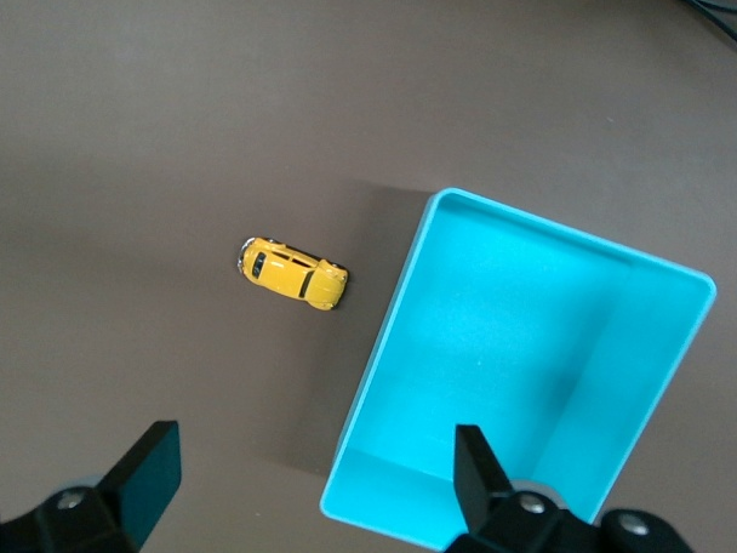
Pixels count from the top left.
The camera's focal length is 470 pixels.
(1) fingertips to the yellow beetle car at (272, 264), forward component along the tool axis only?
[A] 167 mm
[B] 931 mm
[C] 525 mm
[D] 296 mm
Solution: [D]
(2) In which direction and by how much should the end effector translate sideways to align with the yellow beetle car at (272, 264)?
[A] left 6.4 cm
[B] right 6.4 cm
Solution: [A]
